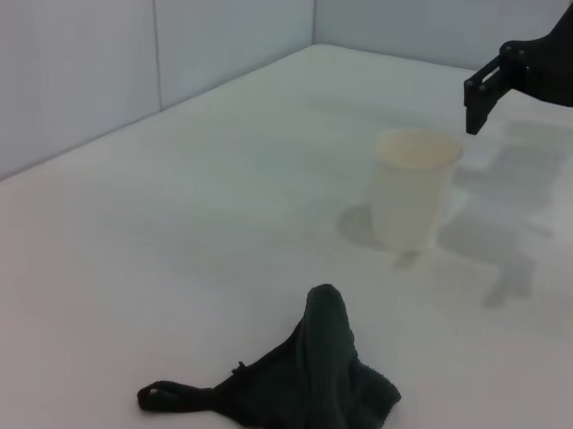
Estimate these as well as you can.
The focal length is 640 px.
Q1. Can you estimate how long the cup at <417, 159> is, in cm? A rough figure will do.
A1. 10 centimeters.

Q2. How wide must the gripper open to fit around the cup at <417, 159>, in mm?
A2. About 56 millimeters, judging by the image.

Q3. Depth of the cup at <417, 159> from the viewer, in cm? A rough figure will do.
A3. The cup at <417, 159> sits about 50 centimeters away.

